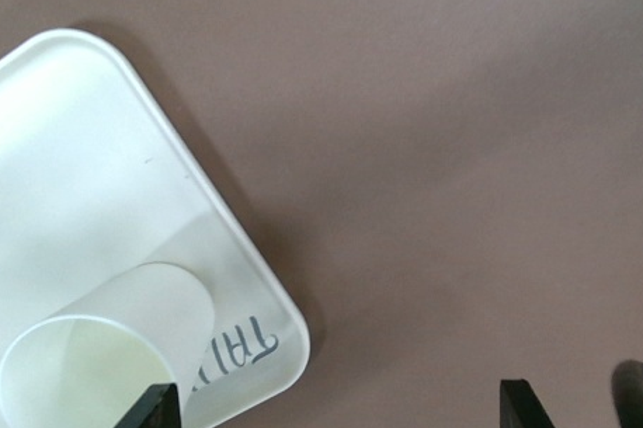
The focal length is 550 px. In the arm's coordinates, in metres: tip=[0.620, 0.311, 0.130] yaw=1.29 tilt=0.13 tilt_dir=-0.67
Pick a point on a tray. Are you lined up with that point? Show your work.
Tray: at (61, 181)
Spot straight below the gripper: (365, 244)
Offset right in the image: about -0.159 m
Offset up in the image: about 0.035 m
Image right, in the arm's axes = (cos(yaw), sin(yaw)) = (cos(1.29), sin(1.29)) = (0.277, 0.961)
Image up, in the arm's axes = (-sin(yaw), cos(yaw)) = (-0.961, 0.277)
Move = offset right * image right + offset up * image up = -0.159 * (0.277, 0.961) + 0.035 * (-0.961, 0.277) = (-0.078, -0.143) m
Goal = tip + move = (0.620, 0.311) + (-0.078, -0.143) = (0.542, 0.168) m
Distance to move = sqrt((-0.078)^2 + (-0.143)^2) = 0.163 m
Lined up (within 0.02 m)? 0.163 >= 0.02, so no
